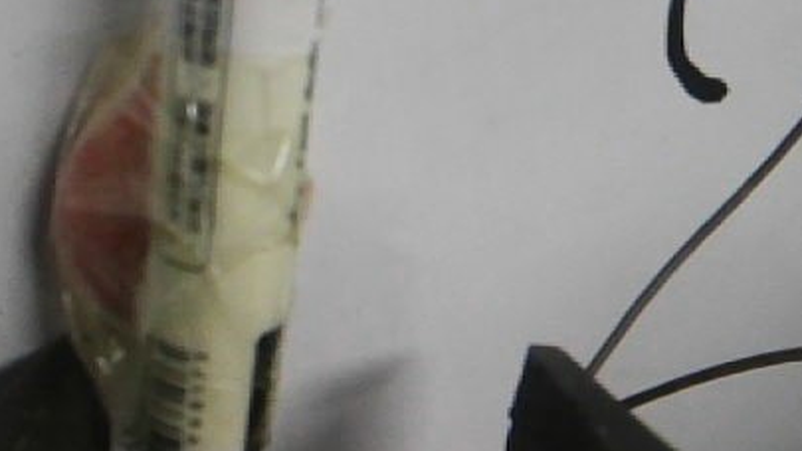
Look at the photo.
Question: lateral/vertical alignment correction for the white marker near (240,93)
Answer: left by 0.6 centimeters, up by 4.5 centimeters

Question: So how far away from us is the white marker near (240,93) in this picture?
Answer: 8.5 centimeters

